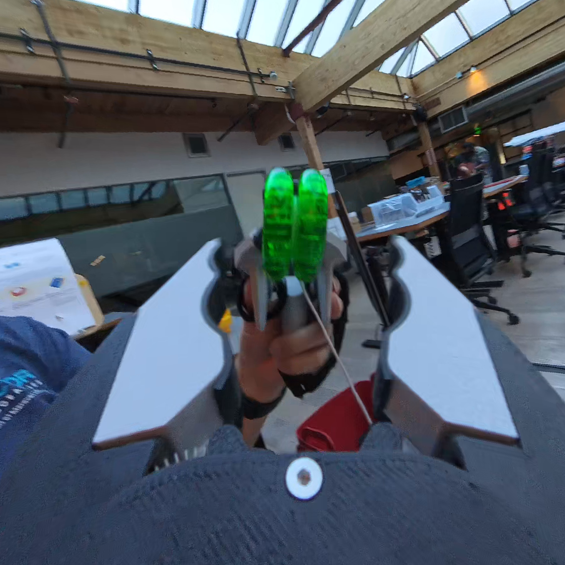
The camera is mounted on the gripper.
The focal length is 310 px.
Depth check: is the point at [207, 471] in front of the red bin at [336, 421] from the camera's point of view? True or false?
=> true
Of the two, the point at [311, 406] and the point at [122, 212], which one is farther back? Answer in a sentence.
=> My answer is the point at [122, 212].
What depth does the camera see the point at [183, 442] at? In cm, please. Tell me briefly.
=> Roughly 7 cm from the viewpoint.
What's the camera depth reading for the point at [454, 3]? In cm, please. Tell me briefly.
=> 311 cm from the camera.
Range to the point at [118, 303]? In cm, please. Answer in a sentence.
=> The camera is 461 cm from the point at [118, 303].
